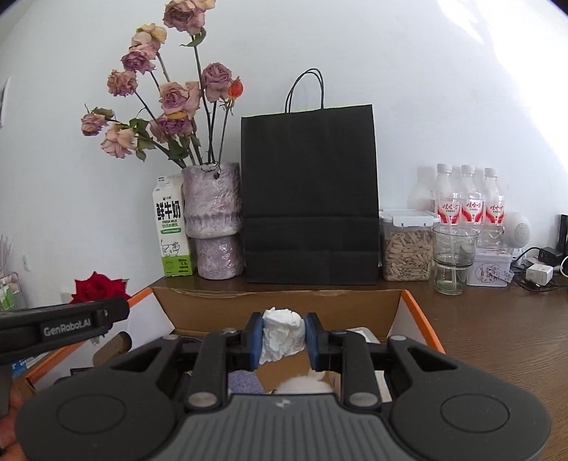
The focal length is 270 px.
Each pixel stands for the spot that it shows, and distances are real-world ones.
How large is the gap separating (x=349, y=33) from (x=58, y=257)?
127.0cm

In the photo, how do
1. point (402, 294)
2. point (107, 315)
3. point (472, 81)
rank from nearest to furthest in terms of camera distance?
point (107, 315)
point (402, 294)
point (472, 81)

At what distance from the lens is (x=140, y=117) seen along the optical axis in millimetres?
641

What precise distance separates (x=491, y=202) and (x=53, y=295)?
164.6 centimetres

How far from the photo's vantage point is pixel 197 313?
333 mm

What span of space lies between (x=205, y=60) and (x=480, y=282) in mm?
787

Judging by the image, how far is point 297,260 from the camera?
507mm

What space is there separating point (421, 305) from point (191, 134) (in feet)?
1.63

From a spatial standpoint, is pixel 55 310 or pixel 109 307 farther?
pixel 109 307

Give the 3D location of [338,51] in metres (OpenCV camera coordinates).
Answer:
(0.121, -0.407, 0.511)

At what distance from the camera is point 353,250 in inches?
18.86

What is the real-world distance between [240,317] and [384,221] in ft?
0.98

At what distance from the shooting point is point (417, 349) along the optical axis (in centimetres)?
7.6

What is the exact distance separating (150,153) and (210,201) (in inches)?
11.93

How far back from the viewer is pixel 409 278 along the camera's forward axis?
0.47 meters

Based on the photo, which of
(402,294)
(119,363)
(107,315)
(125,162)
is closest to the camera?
(119,363)

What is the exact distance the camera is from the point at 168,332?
0.33m

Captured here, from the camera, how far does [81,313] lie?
0.11m

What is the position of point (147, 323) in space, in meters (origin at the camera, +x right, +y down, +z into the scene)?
(-0.174, 0.115, 0.302)

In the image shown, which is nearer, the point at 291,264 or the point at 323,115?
the point at 323,115

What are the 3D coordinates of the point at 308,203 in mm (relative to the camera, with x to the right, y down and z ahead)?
(44, -49, 488)

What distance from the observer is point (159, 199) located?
567 millimetres

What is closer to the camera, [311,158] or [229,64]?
[311,158]
